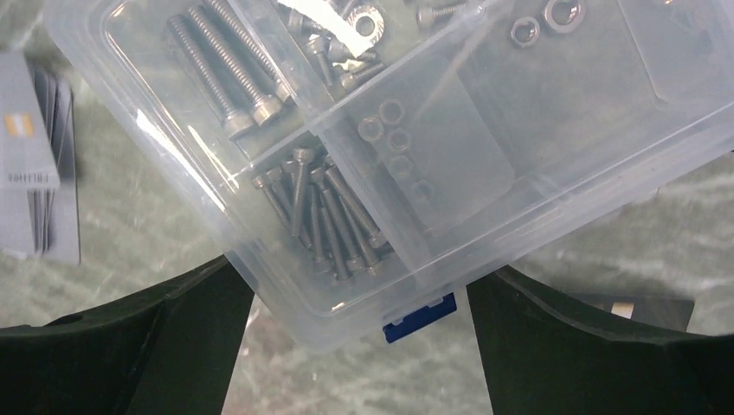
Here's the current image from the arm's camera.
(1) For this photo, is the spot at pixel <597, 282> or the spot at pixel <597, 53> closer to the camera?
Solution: spot at pixel <597, 53>
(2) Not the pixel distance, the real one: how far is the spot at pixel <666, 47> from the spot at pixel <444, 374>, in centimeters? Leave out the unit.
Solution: 16.2
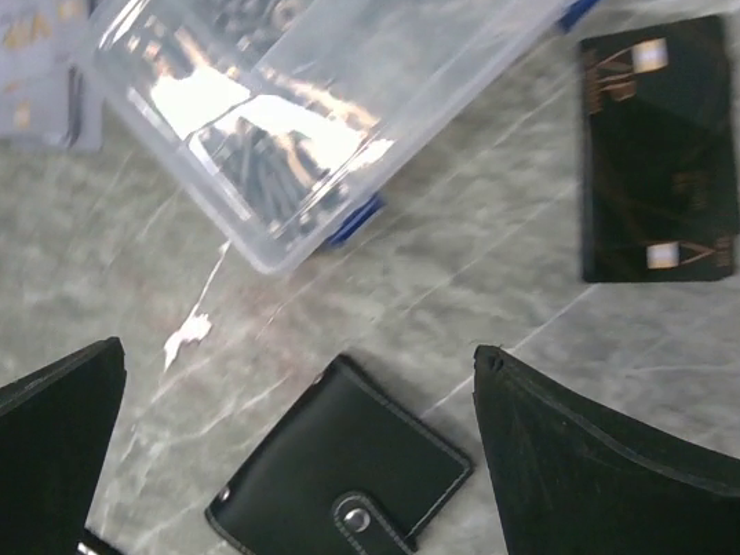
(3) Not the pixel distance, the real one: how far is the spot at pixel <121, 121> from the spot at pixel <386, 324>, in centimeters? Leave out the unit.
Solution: 16.3
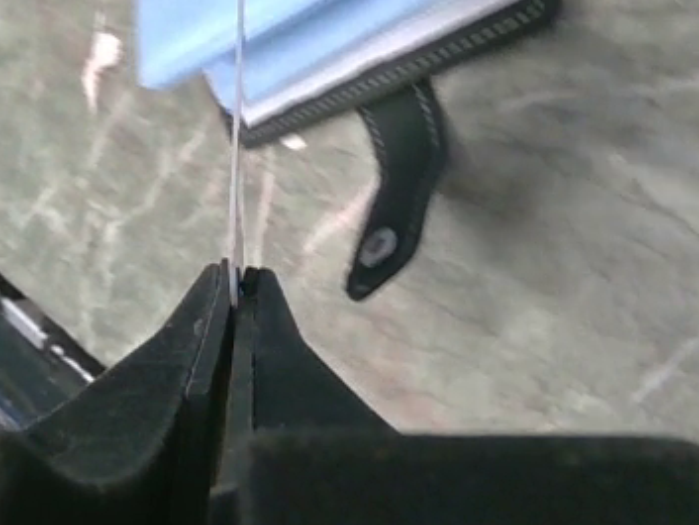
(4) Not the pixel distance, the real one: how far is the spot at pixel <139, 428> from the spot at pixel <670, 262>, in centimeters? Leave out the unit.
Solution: 13.6
